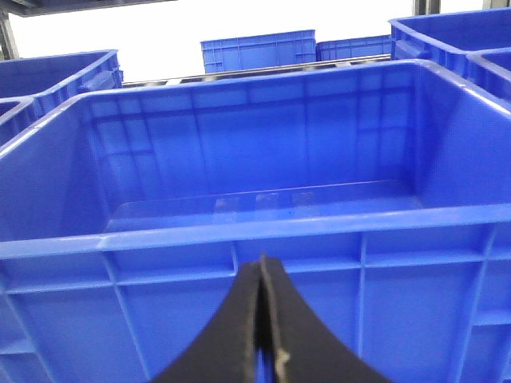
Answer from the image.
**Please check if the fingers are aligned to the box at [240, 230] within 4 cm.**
Yes.

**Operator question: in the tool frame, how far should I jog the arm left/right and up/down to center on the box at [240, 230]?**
Left by 0.9 cm / down by 2.1 cm.

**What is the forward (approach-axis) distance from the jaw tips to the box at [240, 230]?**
7.9 cm.

